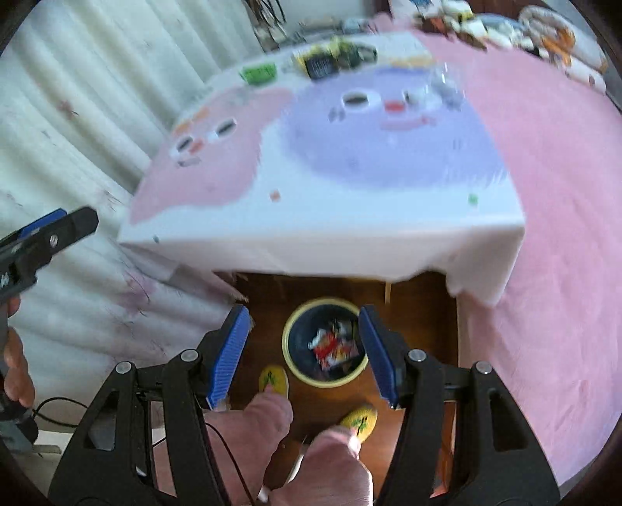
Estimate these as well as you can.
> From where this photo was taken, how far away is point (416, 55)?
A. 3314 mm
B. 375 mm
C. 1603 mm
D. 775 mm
B
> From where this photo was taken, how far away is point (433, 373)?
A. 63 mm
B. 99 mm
A
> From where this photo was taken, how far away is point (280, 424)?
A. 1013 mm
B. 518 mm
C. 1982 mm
B
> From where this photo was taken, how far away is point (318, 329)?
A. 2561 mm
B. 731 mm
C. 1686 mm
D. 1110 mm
B
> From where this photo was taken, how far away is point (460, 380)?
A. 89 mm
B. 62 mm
B
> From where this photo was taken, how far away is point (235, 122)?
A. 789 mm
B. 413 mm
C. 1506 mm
B
